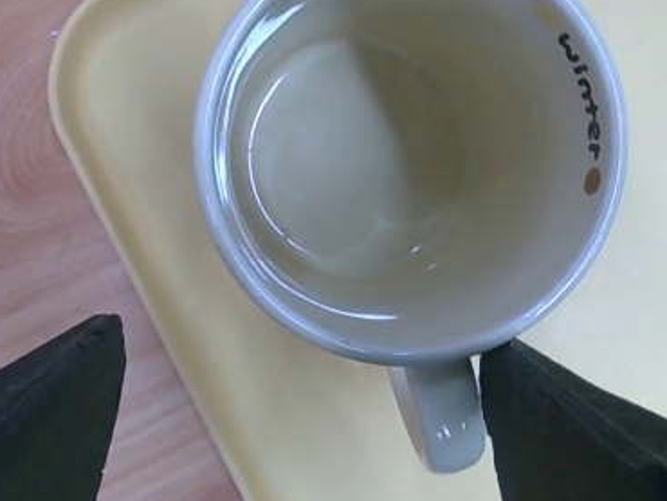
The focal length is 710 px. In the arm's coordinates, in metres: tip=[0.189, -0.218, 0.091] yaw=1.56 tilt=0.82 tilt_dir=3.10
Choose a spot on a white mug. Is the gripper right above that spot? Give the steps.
White mug: pixel (410, 116)
Where the gripper would land: (294, 297)
Error right in the picture ≈ 0.031 m
Error up in the picture ≈ 0.056 m
Picture right, in the arm's axes = (cos(yaw), sin(yaw)) = (cos(1.56), sin(1.56)) = (0.011, 1.000)
Picture up, in the arm's axes = (-sin(yaw), cos(yaw)) = (-1.000, 0.011)
Move = error right * picture right + error up * picture up = 0.031 * (0.011, 1.000) + 0.056 * (-1.000, 0.011) = (-0.056, 0.032) m
Goal = tip + move = (0.189, -0.218) + (-0.056, 0.032) = (0.133, -0.186) m
Distance to move = sqrt((-0.056)^2 + 0.032^2) = 0.064 m
Lined up (within 0.02 m)? 0.064 >= 0.02, so no
